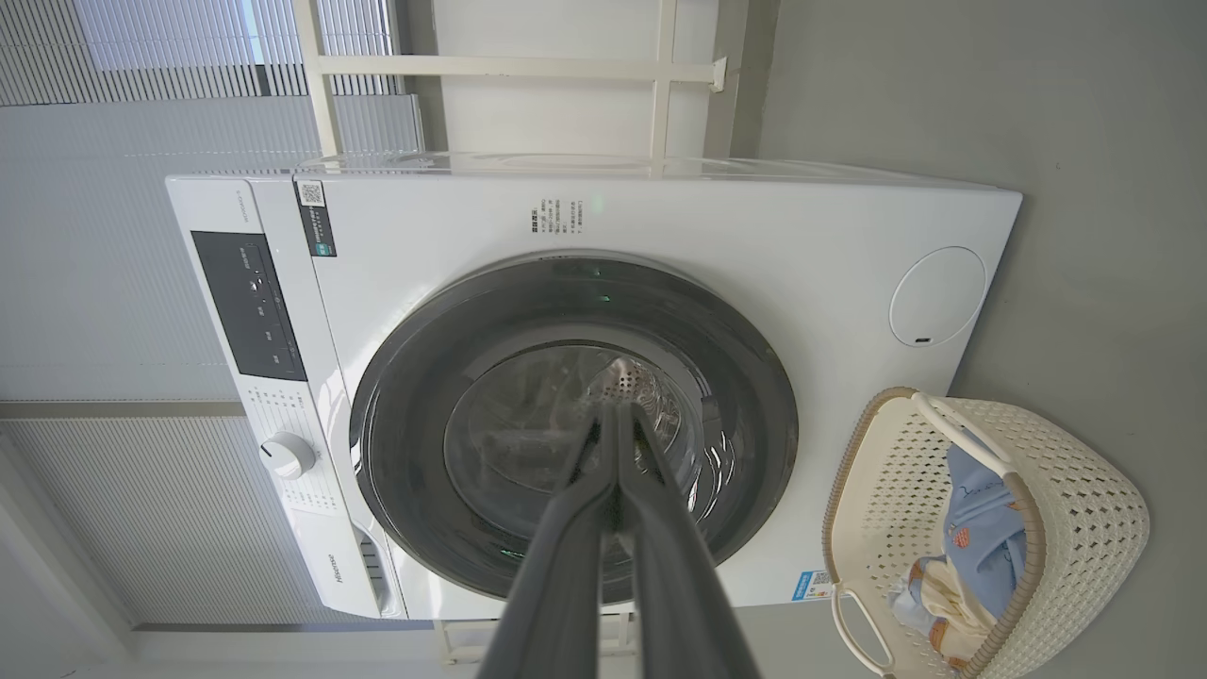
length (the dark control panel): 143 millimeters.
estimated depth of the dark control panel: 424 millimeters.
